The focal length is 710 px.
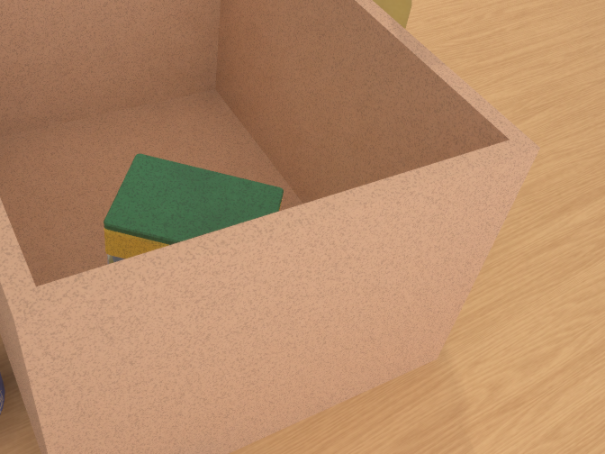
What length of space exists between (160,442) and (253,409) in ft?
0.214

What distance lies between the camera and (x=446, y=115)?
0.463 metres

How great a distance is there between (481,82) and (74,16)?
0.482 metres

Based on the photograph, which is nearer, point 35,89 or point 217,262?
point 217,262

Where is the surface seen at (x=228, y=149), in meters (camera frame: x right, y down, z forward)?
(-0.075, -0.078, 0.715)

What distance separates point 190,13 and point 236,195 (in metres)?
0.291

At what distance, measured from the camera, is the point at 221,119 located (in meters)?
0.747

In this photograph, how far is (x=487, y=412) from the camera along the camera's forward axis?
548 mm

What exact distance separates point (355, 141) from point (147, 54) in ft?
0.859

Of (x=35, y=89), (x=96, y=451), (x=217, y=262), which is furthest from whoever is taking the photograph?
(x=35, y=89)

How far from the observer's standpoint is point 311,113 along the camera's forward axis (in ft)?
2.008

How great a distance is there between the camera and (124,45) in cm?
68.4

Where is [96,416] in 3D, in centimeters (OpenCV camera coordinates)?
(-10.9, 10.0, 37.3)

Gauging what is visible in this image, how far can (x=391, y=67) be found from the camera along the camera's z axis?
0.499m

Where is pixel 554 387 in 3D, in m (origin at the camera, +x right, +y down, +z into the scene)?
(0.199, 0.127, 0.573)

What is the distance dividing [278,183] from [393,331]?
24.3 cm

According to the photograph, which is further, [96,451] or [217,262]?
[96,451]

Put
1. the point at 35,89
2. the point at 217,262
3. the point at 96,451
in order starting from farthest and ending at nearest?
the point at 35,89, the point at 96,451, the point at 217,262

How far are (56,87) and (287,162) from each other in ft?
0.767

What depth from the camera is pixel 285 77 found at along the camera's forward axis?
0.634 meters

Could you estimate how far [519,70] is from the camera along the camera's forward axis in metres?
0.899

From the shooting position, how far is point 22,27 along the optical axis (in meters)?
0.617
